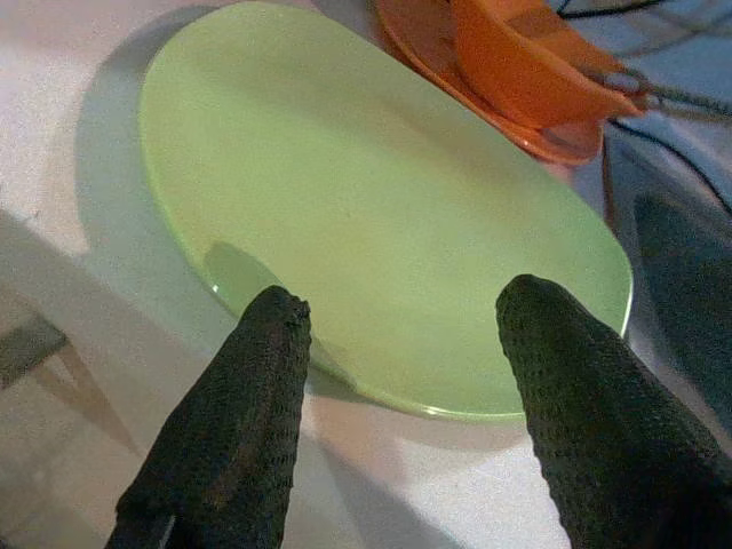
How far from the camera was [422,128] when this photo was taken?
24.5 centimetres

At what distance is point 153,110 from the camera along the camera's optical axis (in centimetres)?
14.8

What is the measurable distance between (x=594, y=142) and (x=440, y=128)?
162 mm

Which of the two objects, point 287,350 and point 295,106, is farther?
point 295,106

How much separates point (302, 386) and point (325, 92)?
0.17 meters

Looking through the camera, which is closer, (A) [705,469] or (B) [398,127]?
(A) [705,469]

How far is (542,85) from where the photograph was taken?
0.27 meters

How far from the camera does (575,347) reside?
73 millimetres

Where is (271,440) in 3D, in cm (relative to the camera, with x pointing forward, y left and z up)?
(6.9, 1.5, -2.4)

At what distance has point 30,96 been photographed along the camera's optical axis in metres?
0.14

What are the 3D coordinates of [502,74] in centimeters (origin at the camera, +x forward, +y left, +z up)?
(27.9, -8.1, 12.4)

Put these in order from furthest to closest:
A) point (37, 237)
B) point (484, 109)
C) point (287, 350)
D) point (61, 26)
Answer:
point (484, 109) → point (61, 26) → point (37, 237) → point (287, 350)

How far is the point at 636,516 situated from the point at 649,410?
0.01 metres

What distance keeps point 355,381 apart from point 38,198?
104 mm

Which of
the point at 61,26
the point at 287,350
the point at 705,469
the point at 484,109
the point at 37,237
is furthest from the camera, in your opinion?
the point at 484,109

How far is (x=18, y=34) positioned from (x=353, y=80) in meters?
0.14

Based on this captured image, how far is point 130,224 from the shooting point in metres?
0.14

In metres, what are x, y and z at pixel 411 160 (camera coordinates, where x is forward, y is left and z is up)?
(0.226, -0.020, 0.058)

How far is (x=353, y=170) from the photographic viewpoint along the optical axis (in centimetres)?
19.8

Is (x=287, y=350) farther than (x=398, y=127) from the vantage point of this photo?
No

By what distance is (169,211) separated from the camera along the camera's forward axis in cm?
13.1

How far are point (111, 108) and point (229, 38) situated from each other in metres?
0.06

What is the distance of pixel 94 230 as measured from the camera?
13.2 centimetres
